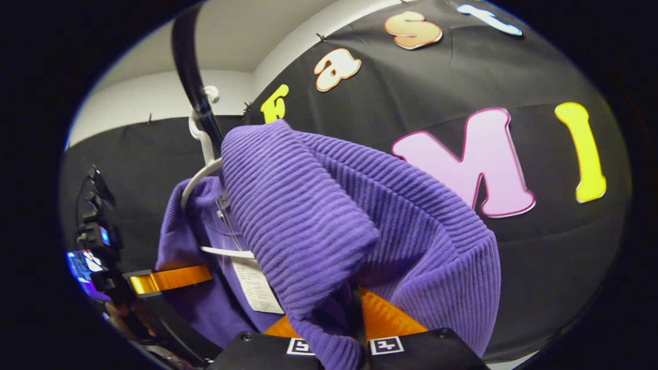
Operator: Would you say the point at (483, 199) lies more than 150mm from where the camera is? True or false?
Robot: True.
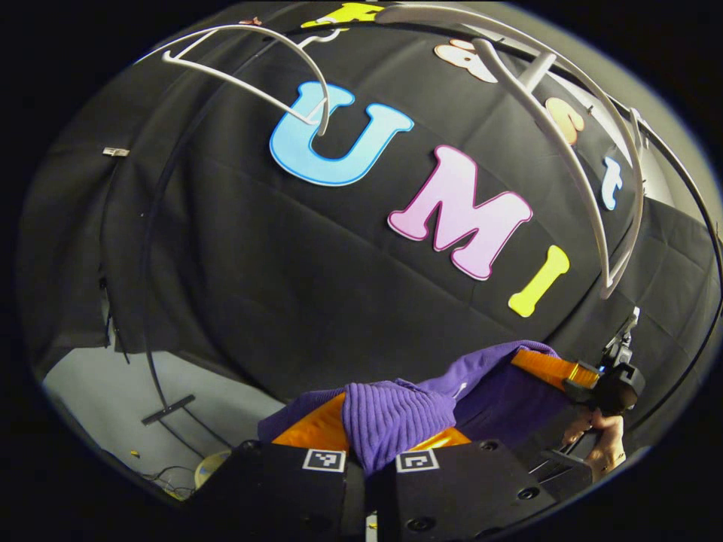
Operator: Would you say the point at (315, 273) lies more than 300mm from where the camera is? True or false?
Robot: True.
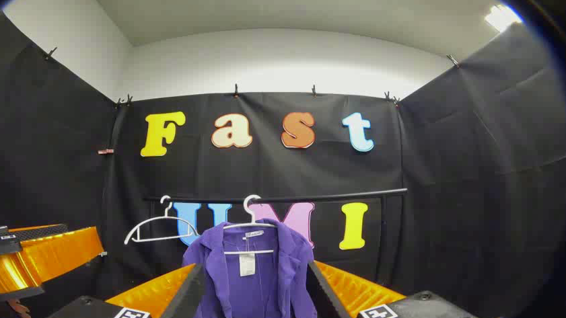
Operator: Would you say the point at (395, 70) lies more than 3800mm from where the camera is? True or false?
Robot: False.
